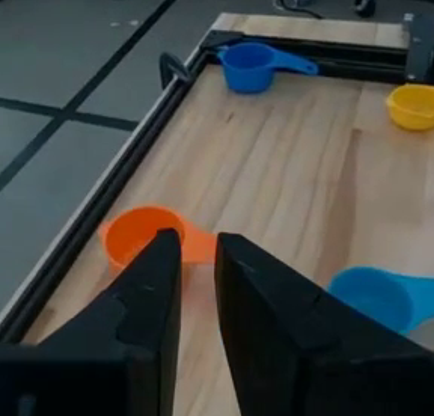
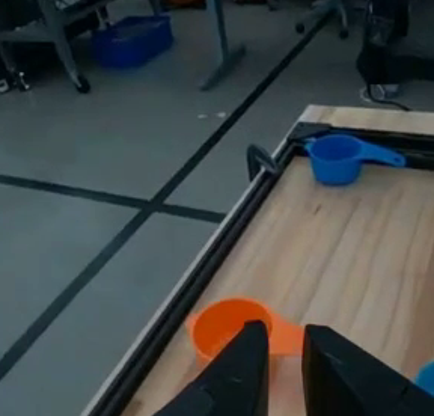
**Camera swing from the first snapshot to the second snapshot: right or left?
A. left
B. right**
A

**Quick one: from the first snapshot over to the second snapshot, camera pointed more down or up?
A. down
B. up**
B

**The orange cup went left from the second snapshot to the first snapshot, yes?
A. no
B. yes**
B

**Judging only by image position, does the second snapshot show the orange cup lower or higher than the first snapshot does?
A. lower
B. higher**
A

